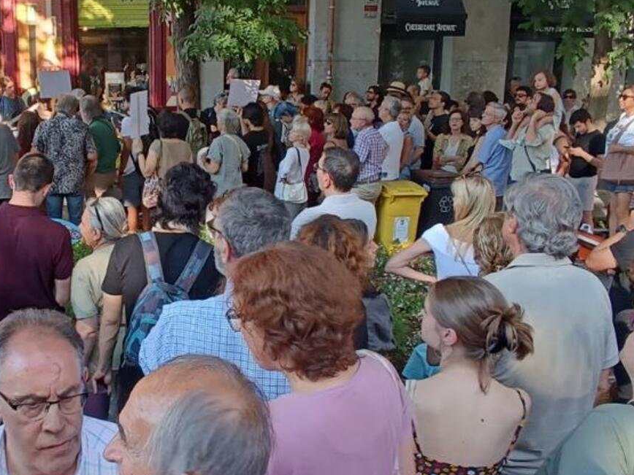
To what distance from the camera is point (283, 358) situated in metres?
2.20

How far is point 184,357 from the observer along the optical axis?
171 centimetres

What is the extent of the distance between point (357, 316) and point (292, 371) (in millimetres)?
248

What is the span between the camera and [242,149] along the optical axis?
7.86 meters

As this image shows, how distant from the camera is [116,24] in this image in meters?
14.3

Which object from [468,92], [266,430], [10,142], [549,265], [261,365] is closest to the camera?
[266,430]

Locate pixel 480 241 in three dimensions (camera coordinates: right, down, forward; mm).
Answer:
(794, 13, 4093)

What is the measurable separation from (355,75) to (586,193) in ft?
23.8

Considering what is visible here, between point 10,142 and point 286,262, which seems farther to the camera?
point 10,142

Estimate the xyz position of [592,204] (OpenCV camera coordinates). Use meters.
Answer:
(3.09, -0.40, 9.60)

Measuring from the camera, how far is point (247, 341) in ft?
7.46

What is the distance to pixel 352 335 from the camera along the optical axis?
88.9 inches

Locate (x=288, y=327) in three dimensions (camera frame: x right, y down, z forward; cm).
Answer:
(-9, 25, 217)

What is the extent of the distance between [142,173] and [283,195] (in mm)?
1666

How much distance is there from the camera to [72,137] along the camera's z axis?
23.2 ft

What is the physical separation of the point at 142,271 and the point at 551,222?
71.2 inches

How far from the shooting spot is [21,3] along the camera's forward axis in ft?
43.9

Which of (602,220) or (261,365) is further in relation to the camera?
(602,220)

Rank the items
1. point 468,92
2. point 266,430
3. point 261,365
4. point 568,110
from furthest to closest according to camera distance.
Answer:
point 468,92 > point 568,110 > point 261,365 > point 266,430

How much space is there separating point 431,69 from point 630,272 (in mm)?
13331

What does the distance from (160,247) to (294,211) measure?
4058 mm

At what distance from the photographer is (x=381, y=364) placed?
2356mm
